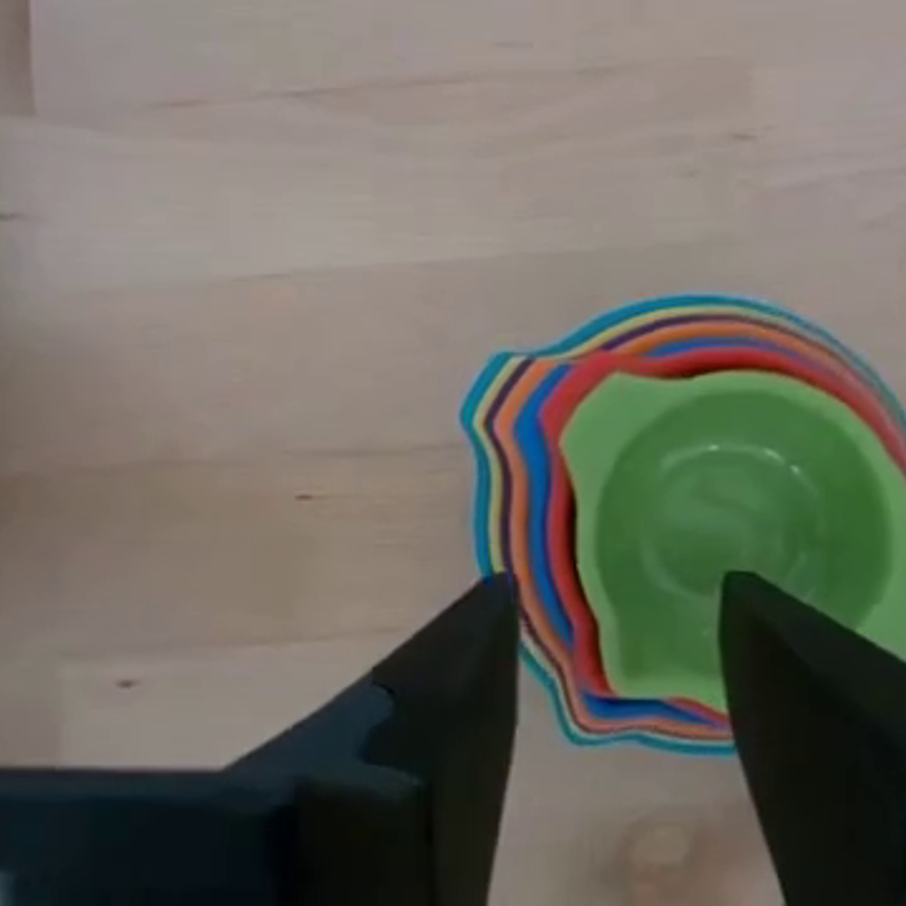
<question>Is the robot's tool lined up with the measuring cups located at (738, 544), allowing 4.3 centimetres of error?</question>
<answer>yes</answer>
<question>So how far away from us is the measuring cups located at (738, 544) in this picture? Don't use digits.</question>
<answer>thirteen centimetres</answer>
